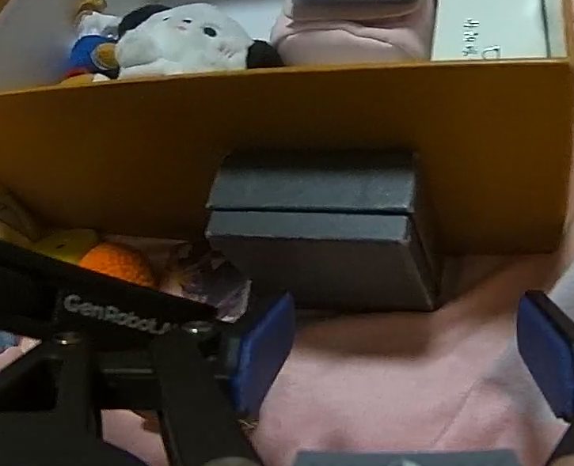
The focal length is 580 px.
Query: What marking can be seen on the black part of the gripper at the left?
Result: It has pale lettering that starts with "GenRobot".
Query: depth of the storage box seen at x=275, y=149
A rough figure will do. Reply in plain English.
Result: Close to 21cm.
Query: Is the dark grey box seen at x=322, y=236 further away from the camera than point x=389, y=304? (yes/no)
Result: No.
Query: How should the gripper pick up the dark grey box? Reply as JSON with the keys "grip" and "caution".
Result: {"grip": "close the fingers on the left and right sides of the box", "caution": "keep it level so the lid doesn't come open, and avoid bumping the panel behind it"}
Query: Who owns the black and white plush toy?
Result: The photo can't show who owns the plush toy, so I can't tell.
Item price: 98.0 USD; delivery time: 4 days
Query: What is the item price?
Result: 98.0 USD
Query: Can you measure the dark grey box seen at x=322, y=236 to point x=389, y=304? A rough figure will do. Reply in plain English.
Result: approx 5cm
